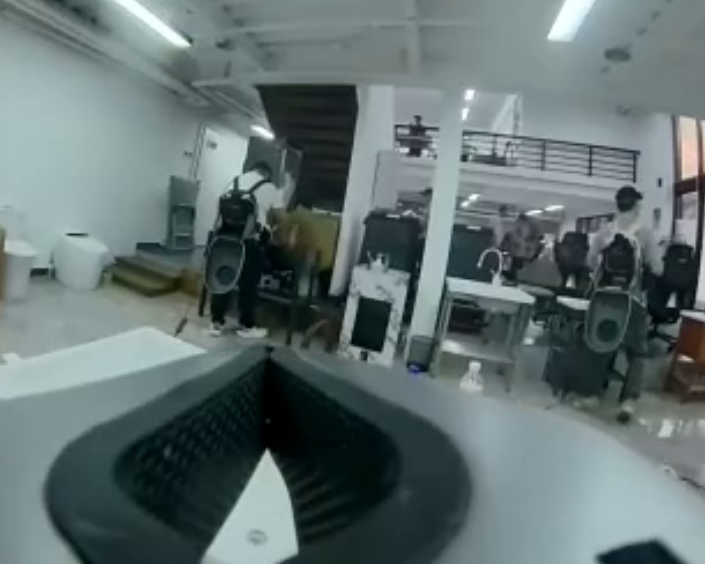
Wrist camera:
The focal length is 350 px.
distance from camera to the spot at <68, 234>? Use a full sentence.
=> The spot at <68, 234> has a depth from the camera of 302.5 cm.
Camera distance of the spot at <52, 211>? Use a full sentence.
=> The distance between the lens and the spot at <52, 211> is 274.2 cm.
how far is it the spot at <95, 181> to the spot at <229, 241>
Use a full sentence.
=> The vector from the spot at <95, 181> to the spot at <229, 241> has a length of 221.1 cm.
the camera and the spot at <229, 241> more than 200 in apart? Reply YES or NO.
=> NO
